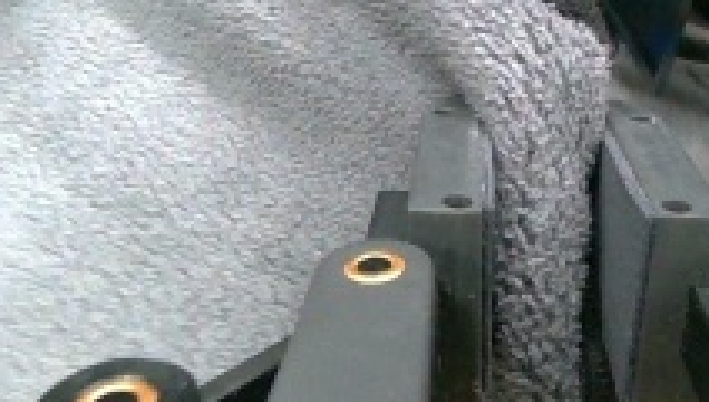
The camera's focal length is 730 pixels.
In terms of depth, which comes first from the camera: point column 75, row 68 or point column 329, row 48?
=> Point column 329, row 48.
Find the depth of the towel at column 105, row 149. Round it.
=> 5 inches.
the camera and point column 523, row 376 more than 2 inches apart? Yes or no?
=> Yes.
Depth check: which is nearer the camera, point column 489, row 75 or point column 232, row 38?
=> Point column 489, row 75.
